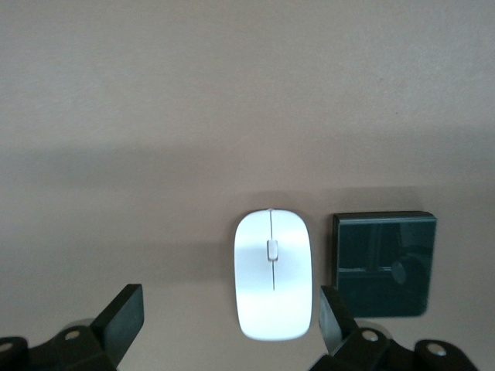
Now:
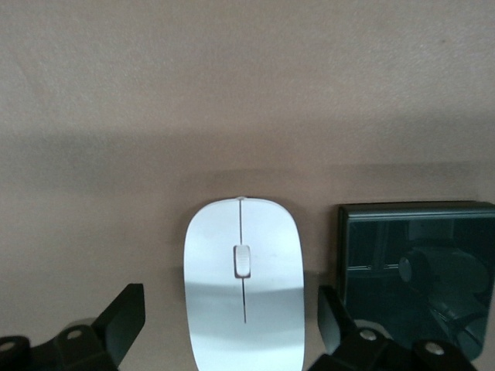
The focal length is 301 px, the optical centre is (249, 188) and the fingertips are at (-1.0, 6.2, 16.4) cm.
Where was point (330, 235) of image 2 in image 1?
[328, 235]
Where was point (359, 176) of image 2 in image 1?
[347, 193]
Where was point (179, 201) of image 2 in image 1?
[222, 210]
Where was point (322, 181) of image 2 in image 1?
[322, 198]
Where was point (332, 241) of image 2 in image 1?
[329, 243]
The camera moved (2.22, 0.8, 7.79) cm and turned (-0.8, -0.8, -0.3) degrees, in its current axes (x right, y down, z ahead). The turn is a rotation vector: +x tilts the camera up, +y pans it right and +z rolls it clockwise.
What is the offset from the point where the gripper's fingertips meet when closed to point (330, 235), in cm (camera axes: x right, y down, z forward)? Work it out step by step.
Same point in image 1: (328, 235)
Lens distortion: small
With the camera's turn undone = (328, 235) rotated by (0.8, 0.8, 0.3) degrees = (332, 231)
Shift in y = 231 − 235 = -4 px, too small to triangulate
Depth ≈ 15.3 cm
Right of the camera = (x − centre x) × depth / focal length = (330 − 249) × 15.3 / 301 = 4.1 cm
Down from the camera = (y − centre y) × depth / focal length = (235 − 188) × 15.3 / 301 = 2.4 cm
Offset = (right, down, depth) − fingertips = (4.1, 2.4, 15.3) − (-1.0, 6.2, 16.4) = (5.1, -3.8, -1.1) cm
Between the fingers? no
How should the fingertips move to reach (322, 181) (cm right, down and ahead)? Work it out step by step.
Same point in image 1: (322, 198)
Lens distortion: small
With the camera's turn undone = (322, 198) rotated by (0.8, 0.8, 0.3) degrees = (326, 194)
Shift in y = 194 − 181 = 13 px
Pixels from centre = 194 − 188 = 6 px
Depth = (focal length × move down − pixels from centre × move ahead) / shift = (301 × 0.8 − 6 × 7.79) / 13 = (240.8 − 46.74) / 13 = 194.06 / 13 = 14.9 cm
Right of the camera = (x − centre x) × depth / focal length = (322 − 249) × 14.9 / 301 = 3.6 cm
Down from the camera = (y − centre y) × depth / focal length = (181 − 188) × 14.9 / 301 = -0.3 cm
Offset = (right, down, depth) − fingertips = (3.6, -0.3, 14.9) − (-1.0, 6.2, 16.4) = (4.6, -6.5, -1.5) cm
Between the fingers? no
